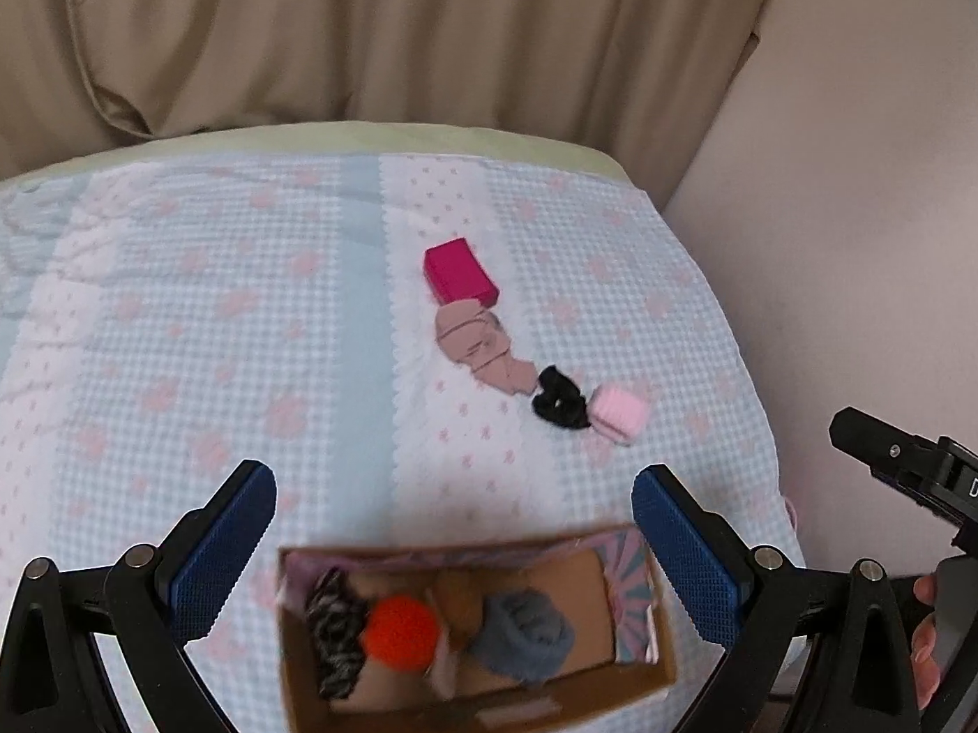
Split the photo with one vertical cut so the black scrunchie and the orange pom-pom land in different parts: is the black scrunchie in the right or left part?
right

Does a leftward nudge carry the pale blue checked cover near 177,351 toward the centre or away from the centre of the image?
away from the centre

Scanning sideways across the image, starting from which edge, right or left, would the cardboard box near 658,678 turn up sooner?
right

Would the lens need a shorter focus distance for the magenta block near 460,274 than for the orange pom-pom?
no

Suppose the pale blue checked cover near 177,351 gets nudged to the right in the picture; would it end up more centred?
yes

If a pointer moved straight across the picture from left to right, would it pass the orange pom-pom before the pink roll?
yes

